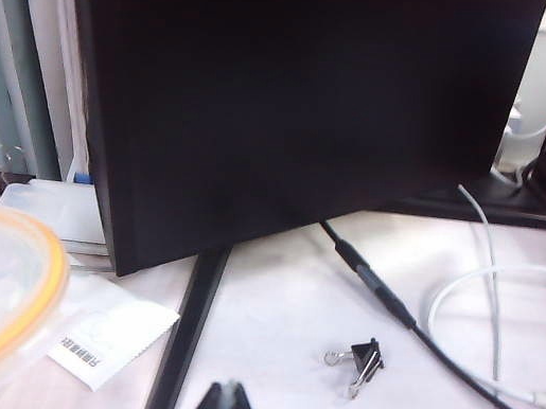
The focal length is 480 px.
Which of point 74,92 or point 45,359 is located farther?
point 74,92

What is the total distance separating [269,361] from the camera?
308mm

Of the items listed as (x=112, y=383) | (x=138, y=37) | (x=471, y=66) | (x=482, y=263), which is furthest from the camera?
(x=482, y=263)

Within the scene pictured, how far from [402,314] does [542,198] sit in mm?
310

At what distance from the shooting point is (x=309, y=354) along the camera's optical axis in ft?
1.04

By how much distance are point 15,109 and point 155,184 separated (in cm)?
16.6

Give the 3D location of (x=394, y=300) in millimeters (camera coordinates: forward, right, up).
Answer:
(355, 90, -71)

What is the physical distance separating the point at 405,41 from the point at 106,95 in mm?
202

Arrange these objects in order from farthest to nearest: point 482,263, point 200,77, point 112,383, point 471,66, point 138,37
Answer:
point 482,263 > point 471,66 > point 112,383 > point 200,77 > point 138,37

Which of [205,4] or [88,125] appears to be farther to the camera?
[88,125]

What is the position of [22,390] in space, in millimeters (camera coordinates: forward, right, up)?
(274, -142, -105)

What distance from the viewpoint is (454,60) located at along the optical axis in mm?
365

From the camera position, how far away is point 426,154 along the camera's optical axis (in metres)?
0.41

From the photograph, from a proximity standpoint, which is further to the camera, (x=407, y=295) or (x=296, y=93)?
(x=407, y=295)

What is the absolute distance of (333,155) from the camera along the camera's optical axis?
0.35 meters

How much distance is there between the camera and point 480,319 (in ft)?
1.19

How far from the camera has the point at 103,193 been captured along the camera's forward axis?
0.932ft

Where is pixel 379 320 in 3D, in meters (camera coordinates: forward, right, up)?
(0.352, 0.078, -0.085)

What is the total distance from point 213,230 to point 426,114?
0.19 meters

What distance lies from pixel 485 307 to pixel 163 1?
315 millimetres

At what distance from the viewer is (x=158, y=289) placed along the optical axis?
0.35 m

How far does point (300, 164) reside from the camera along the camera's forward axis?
0.33 meters

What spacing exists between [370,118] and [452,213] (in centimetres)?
20.5
